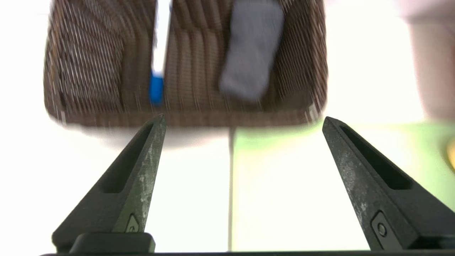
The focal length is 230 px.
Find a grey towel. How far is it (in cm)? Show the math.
Pixel: (258, 15)
Edges: (229, 45), (275, 53)
Span in the image = √((275 − 229)² + (53 − 45)²) = 47 px
True span ≈ 6.1 cm
Distance = focal length × true span ÷ span in the image = 230 × 6.1 ÷ 47 = 29.9 cm
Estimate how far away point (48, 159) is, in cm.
32.6
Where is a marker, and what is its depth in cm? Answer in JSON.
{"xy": [160, 35], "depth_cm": 28.5}
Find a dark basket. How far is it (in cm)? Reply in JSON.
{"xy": [98, 48], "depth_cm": 30.0}
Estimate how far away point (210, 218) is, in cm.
30.5
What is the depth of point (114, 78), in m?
0.32
